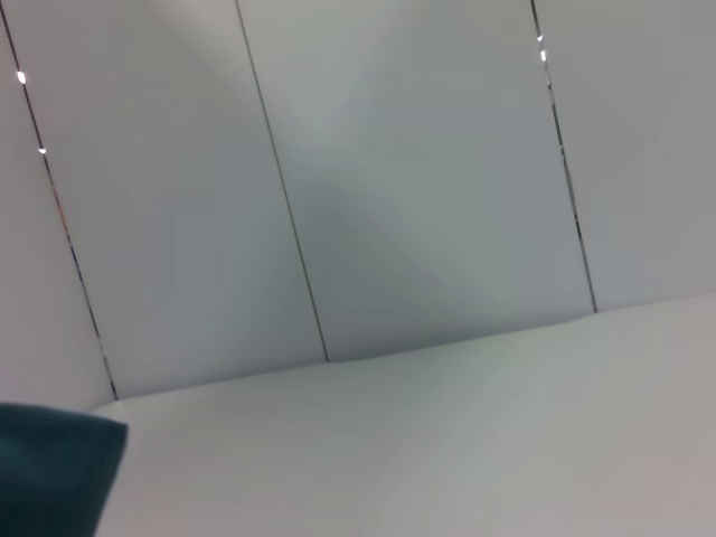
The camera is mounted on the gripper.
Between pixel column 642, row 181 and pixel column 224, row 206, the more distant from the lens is pixel column 224, row 206.
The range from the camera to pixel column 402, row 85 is 36.2in.
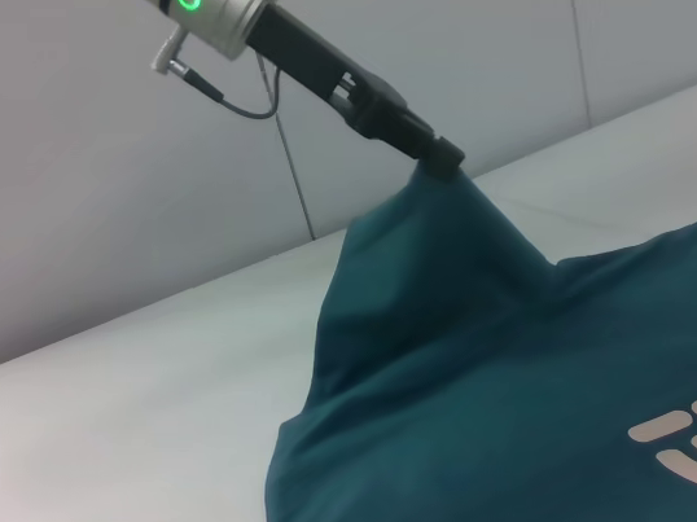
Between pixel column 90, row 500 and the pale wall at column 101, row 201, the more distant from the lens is the pale wall at column 101, row 201.
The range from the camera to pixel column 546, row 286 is 22.2in.
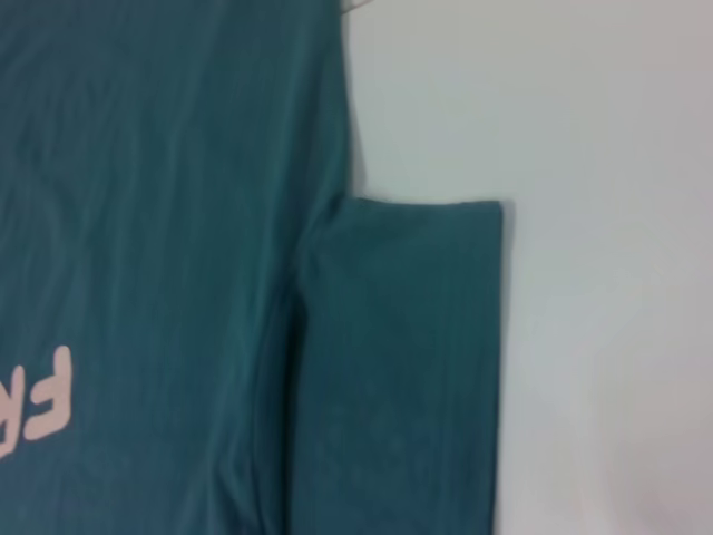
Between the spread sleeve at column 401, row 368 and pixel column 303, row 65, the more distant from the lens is pixel column 303, row 65.
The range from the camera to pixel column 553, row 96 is 11.5in.
